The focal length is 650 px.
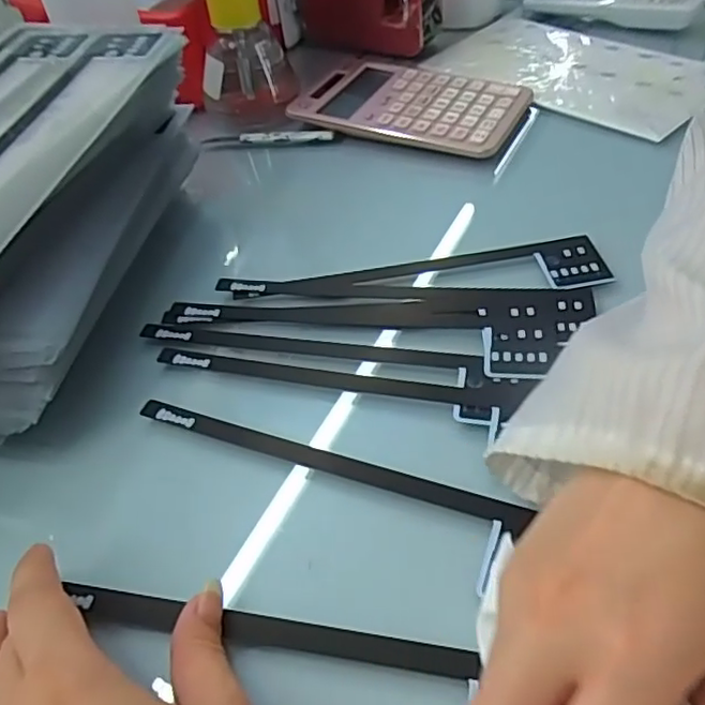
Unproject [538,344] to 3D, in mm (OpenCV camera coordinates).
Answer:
(98, -4, 344)

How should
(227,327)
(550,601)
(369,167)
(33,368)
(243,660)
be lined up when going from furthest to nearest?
(369,167) > (227,327) > (33,368) > (243,660) > (550,601)

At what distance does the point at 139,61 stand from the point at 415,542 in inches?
12.49

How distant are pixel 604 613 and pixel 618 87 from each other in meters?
0.468

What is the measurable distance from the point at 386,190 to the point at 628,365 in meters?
0.321

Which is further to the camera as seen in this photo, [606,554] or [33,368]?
[33,368]

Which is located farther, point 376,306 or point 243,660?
point 376,306

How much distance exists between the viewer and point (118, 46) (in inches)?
15.89

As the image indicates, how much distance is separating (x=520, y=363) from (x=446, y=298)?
0.066m

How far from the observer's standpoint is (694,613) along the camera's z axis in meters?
0.173

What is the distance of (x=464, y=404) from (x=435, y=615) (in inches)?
3.94

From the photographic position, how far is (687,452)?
0.649ft

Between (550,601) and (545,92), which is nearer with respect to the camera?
(550,601)

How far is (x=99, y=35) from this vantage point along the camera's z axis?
1.354 ft

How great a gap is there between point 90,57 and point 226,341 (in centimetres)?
19.5

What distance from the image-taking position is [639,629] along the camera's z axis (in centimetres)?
17.0

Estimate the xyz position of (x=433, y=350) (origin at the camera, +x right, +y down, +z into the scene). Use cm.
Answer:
(4.4, -0.1, 35.2)

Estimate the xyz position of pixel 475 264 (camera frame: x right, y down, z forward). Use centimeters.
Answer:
(7.5, -5.4, 40.0)

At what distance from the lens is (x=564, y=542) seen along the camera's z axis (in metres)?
0.198

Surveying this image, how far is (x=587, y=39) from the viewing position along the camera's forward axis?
0.592m

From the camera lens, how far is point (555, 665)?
0.577 ft

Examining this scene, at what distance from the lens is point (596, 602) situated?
0.579 feet

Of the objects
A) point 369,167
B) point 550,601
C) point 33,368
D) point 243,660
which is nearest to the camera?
point 550,601
